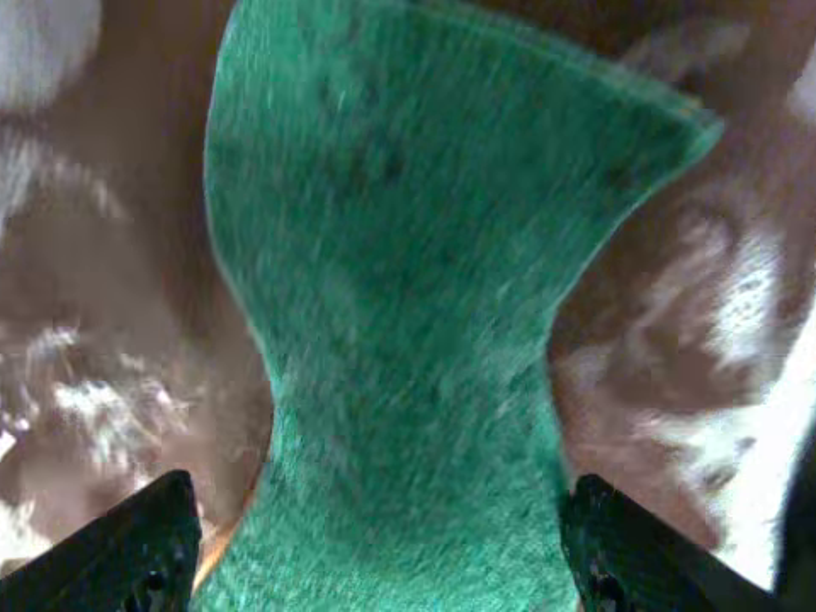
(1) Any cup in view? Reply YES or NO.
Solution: NO
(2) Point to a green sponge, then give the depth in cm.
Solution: (405, 323), 9.9 centimeters
